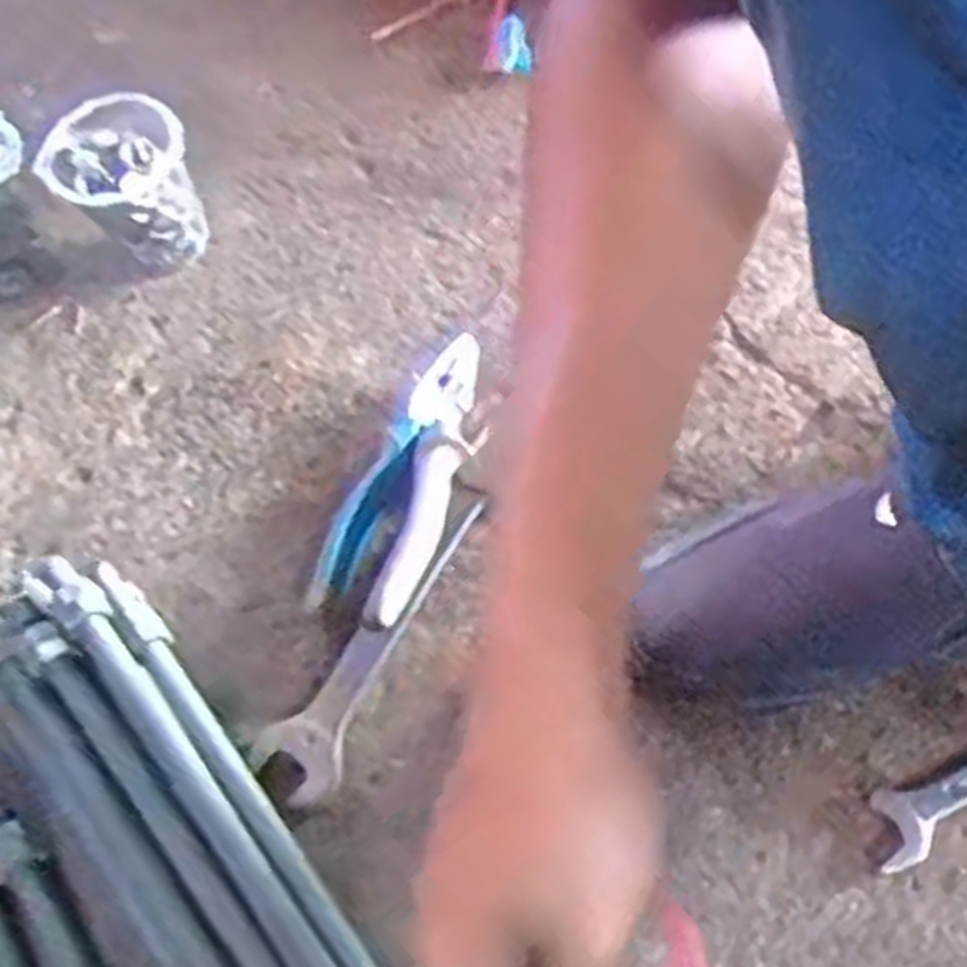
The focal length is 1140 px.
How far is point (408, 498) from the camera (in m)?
0.556
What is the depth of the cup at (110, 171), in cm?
64.0
